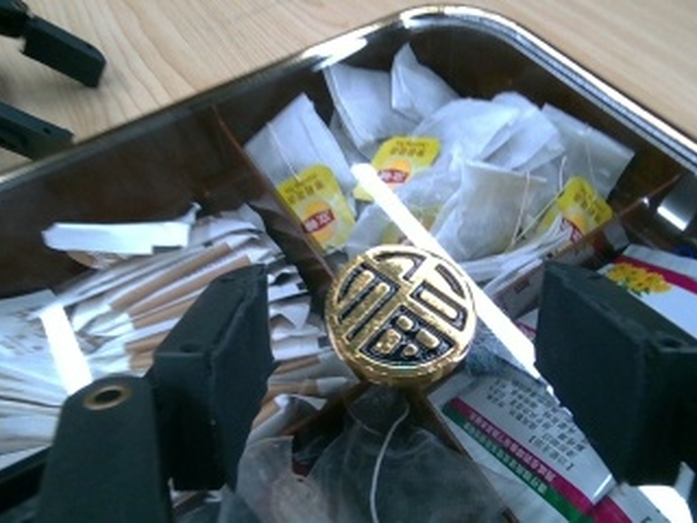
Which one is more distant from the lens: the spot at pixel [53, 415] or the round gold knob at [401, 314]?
The spot at pixel [53, 415].

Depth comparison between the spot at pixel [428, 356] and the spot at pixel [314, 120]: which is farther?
The spot at pixel [314, 120].

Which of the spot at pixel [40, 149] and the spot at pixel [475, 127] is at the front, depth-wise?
The spot at pixel [475, 127].

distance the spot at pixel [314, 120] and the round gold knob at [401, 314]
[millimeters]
121 millimetres.

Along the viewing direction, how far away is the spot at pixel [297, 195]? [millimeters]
184 millimetres.

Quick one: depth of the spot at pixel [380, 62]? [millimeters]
210 millimetres.

